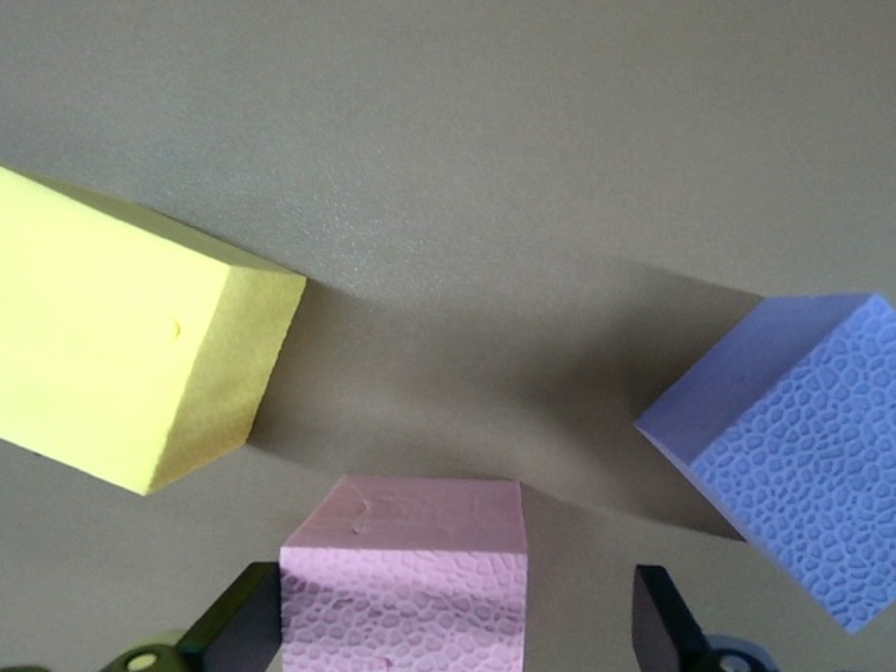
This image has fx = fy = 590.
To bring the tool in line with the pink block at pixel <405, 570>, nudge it left.
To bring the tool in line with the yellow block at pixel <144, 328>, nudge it left.
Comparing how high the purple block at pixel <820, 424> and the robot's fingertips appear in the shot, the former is higher.
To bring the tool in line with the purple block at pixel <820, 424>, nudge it right.
